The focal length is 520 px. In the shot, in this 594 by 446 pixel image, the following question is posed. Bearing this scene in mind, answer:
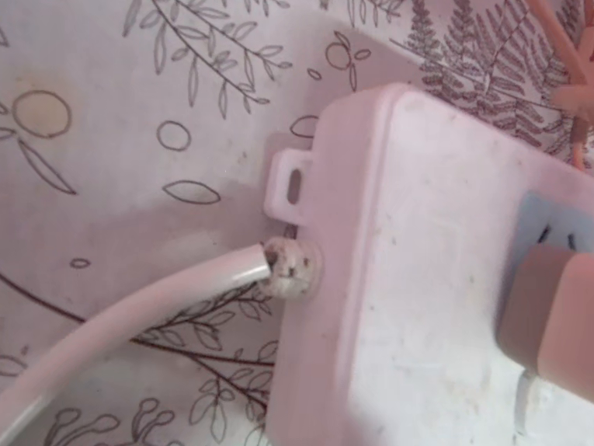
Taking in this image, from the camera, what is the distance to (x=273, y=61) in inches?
4.85

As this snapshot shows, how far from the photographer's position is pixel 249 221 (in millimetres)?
121

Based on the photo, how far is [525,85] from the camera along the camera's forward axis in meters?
0.16

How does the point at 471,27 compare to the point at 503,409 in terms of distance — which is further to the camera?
the point at 471,27

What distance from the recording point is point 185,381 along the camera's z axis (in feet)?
0.38

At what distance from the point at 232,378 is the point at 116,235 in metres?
0.04

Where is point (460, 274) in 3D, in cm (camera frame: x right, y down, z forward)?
(3.6, 1.1, 10.8)

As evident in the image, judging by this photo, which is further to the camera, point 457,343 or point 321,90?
point 321,90

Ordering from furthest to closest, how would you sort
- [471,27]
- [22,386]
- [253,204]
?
[471,27] > [253,204] > [22,386]

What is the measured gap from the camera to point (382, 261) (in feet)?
0.32

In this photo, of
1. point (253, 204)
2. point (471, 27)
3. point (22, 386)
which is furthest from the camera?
point (471, 27)

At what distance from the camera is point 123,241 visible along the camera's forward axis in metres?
0.11

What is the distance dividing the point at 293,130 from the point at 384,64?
0.03 m

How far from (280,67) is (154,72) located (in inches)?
1.09

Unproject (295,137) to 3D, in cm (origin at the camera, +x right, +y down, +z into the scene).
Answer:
(0.1, -1.9, 12.6)

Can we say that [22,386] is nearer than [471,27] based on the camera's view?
Yes

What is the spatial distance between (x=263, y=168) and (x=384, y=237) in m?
0.04

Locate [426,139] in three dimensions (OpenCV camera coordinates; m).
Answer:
(0.027, -0.016, 0.104)

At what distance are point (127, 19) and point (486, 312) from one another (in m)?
0.09

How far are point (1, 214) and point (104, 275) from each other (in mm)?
19

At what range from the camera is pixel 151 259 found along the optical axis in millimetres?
111

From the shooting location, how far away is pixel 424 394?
0.10 meters

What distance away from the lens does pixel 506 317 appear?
11.2cm
